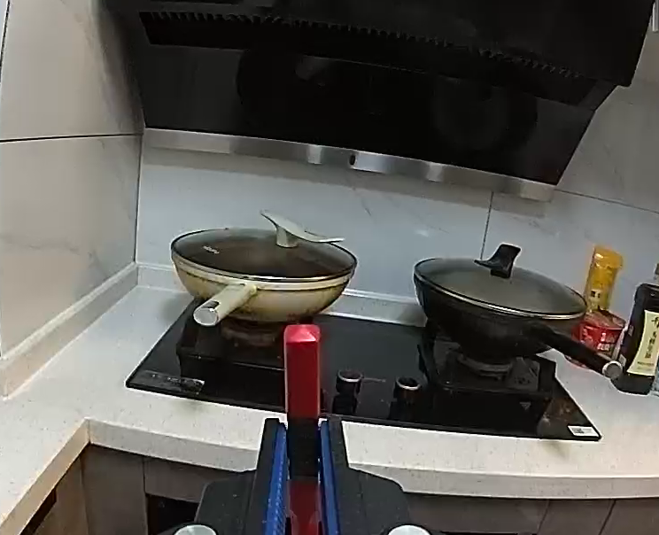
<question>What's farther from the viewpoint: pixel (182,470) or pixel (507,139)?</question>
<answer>Pixel (507,139).</answer>
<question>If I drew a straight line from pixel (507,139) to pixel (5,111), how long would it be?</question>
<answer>About 0.896 m.</answer>
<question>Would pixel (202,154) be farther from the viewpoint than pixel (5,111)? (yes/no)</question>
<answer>Yes.</answer>
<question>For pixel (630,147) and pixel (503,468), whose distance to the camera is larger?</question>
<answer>Pixel (630,147).</answer>
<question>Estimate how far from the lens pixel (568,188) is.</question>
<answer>About 1.182 m.</answer>
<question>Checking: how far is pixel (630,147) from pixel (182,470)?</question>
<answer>About 1.187 m.</answer>
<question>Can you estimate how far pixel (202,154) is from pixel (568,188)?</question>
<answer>About 0.841 m.</answer>
